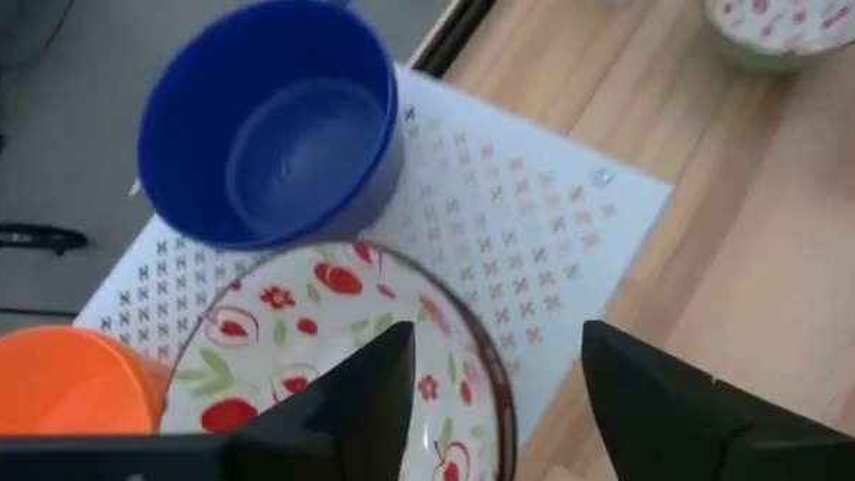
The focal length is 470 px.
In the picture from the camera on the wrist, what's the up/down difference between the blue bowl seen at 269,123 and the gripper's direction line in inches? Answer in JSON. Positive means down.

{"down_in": -1.6}

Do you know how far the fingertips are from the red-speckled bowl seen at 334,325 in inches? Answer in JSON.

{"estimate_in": 3.9}

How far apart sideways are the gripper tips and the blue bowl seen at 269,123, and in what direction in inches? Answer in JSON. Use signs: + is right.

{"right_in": -4.4}

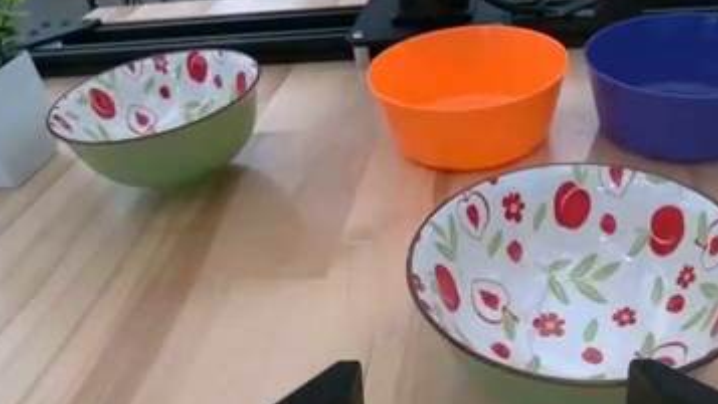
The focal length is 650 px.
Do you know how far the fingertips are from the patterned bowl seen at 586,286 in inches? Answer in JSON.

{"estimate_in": 6.8}

